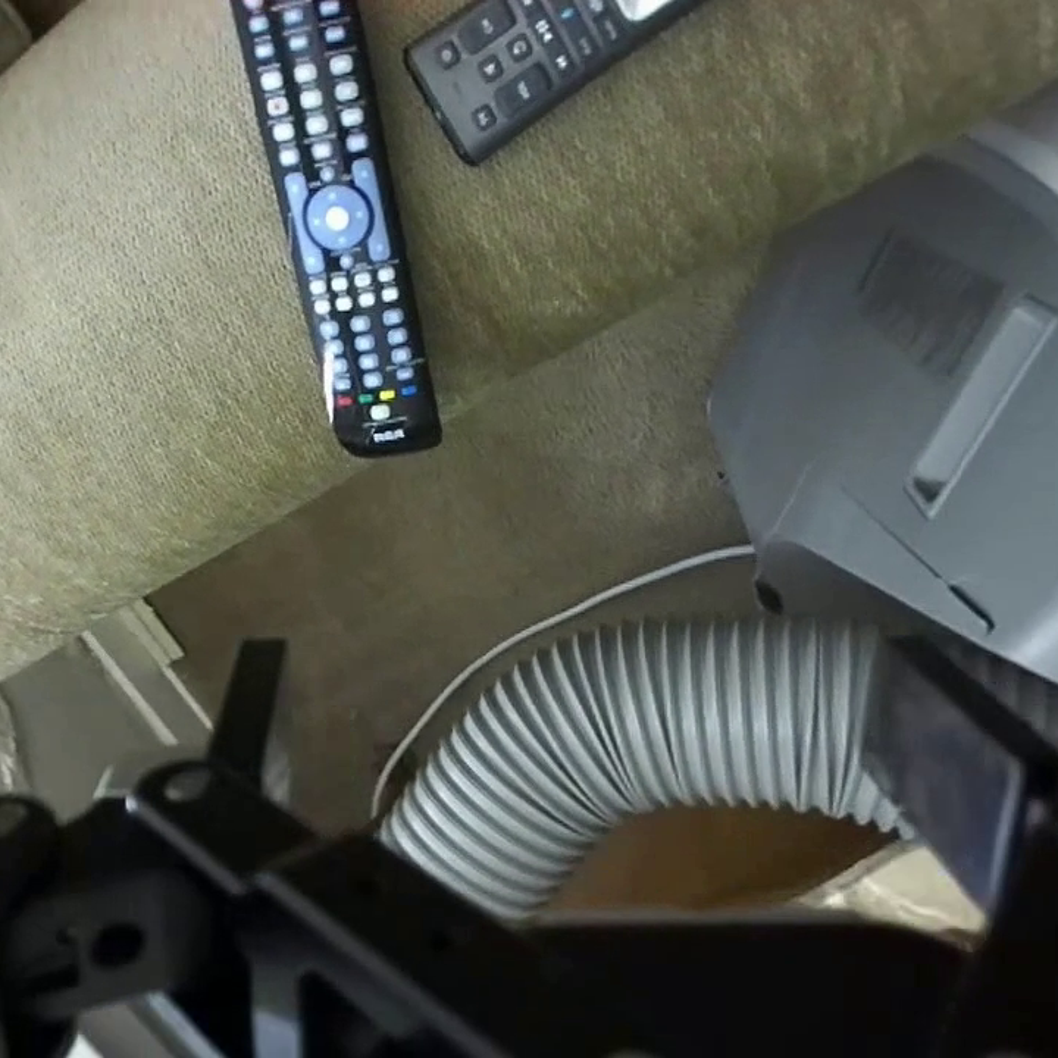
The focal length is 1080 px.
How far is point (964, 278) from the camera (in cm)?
59.4
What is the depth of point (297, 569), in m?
1.333
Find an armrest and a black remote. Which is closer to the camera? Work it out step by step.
Armrest: at (69, 387), depth ≈ 51.6 cm
Black remote: at (356, 325), depth ≈ 45.3 cm
Compare the depths: 45.3 < 51.6
Closer to the camera: black remote
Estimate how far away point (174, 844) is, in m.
0.107
